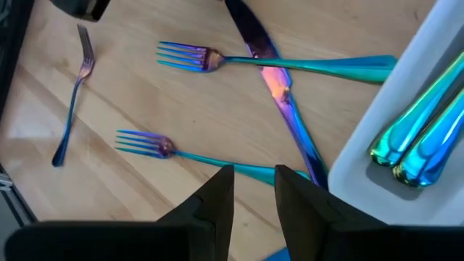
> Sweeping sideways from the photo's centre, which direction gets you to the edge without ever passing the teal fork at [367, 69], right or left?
Left.
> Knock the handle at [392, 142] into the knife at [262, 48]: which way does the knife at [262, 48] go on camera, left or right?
Left.
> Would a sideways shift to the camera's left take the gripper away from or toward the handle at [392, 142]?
Away from.
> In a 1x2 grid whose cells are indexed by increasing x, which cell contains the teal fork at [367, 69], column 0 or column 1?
Column 1.
